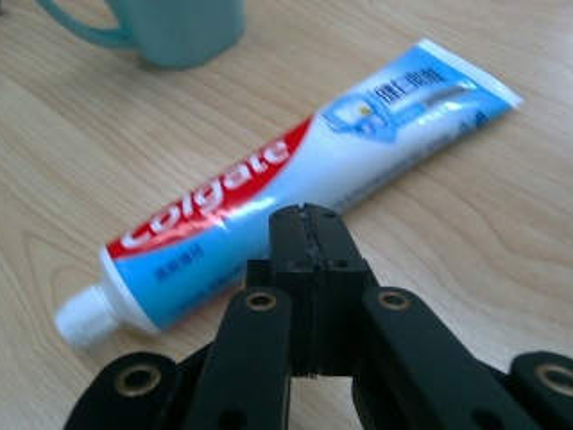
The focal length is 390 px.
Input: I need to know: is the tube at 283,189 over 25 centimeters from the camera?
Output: No.
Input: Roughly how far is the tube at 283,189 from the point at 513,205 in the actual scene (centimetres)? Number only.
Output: 9.8
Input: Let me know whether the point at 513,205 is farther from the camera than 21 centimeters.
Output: No.
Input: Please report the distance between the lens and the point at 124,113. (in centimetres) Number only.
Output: 21.6
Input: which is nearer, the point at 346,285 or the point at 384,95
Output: point at 346,285
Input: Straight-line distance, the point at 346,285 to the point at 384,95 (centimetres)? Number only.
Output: 12.1
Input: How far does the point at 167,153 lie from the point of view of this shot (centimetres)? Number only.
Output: 19.8
